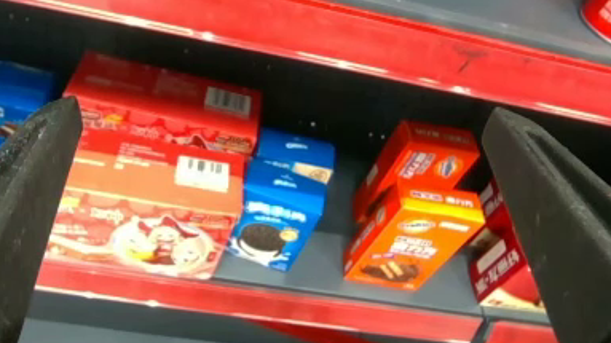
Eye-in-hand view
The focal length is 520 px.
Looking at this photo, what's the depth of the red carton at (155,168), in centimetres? Measured from the camera, the red carton at (155,168) is 58.9 centimetres away.
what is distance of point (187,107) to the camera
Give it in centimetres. The range from the camera to point (187,107) is 62.8 centimetres.
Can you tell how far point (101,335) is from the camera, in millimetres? The z-distance from the camera to point (101,335) is 953 millimetres.
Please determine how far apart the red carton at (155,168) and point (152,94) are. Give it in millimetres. The actual distance between the red carton at (155,168) and point (152,94) is close to 97 millimetres.
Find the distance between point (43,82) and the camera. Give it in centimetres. The distance between the lens and point (43,82) is 65.2 centimetres.
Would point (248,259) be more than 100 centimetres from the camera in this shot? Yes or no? no
